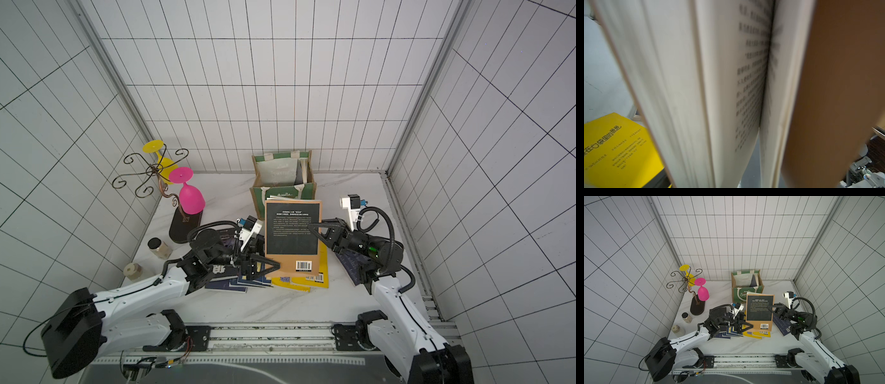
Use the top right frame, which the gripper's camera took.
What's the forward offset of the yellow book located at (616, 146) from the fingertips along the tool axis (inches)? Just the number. 3.3
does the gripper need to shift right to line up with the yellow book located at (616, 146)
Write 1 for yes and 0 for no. 0
